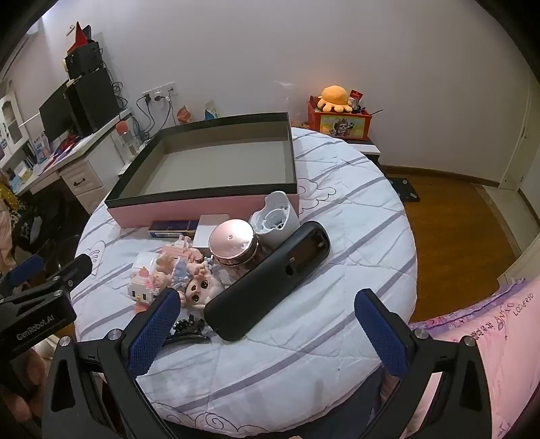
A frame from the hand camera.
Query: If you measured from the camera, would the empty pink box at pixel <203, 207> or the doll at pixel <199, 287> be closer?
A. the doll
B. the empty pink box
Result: A. the doll
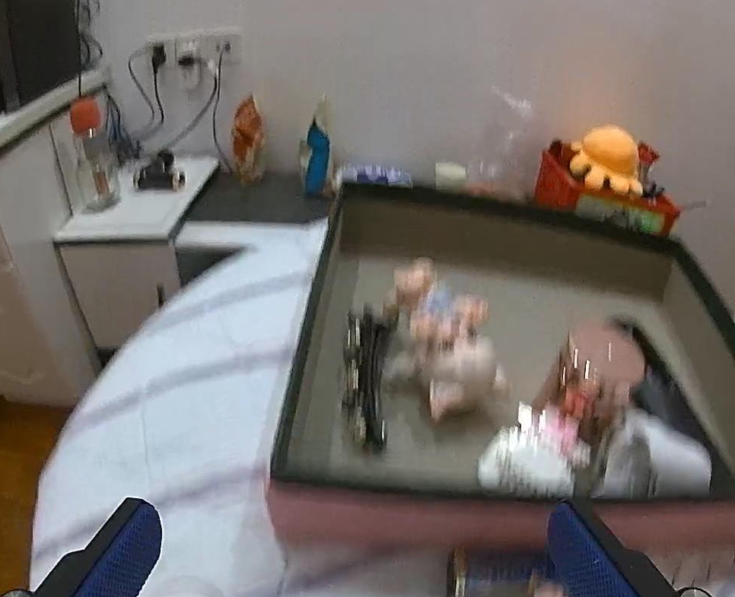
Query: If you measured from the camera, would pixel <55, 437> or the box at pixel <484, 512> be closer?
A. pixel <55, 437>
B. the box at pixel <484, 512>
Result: B. the box at pixel <484, 512>
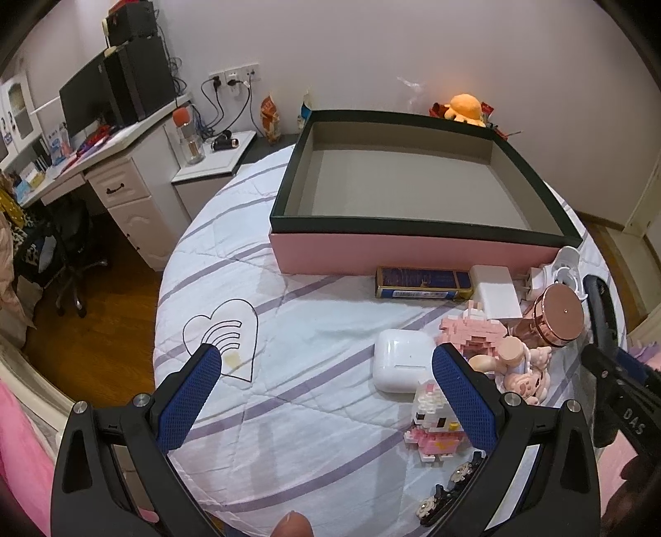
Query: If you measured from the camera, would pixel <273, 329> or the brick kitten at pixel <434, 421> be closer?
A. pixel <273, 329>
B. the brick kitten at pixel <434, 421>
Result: B. the brick kitten at pixel <434, 421>
